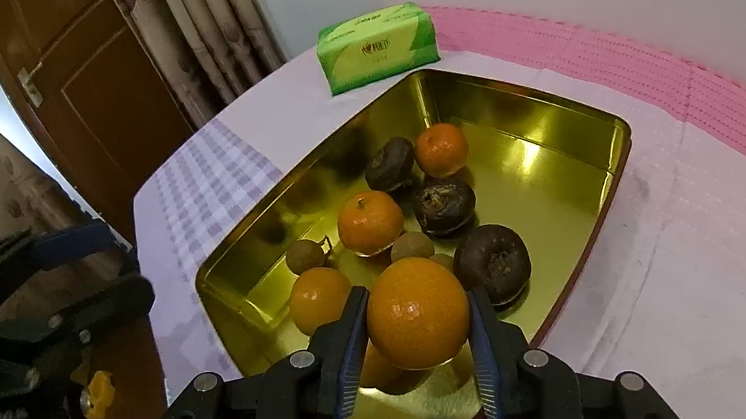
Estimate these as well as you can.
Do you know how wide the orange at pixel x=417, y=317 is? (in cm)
3.3
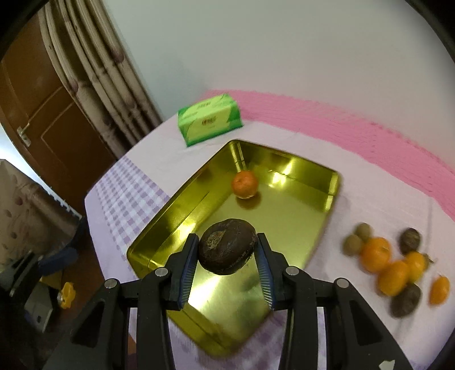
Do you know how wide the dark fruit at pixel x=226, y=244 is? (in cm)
3.2
